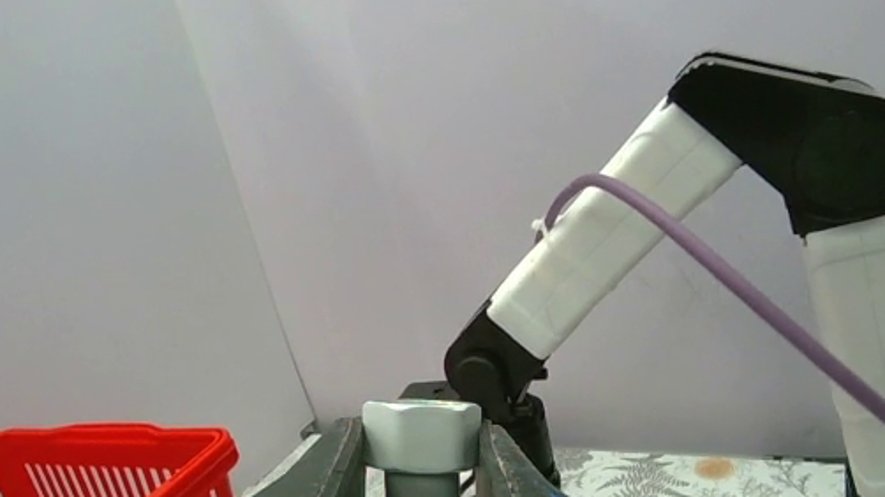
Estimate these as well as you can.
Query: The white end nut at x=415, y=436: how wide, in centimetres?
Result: 1.4
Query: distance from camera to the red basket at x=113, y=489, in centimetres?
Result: 62.2
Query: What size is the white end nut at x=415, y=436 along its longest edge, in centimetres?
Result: 2.2
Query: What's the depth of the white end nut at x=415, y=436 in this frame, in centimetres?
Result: 13.2
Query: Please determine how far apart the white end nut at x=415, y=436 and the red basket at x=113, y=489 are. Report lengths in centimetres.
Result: 57.5
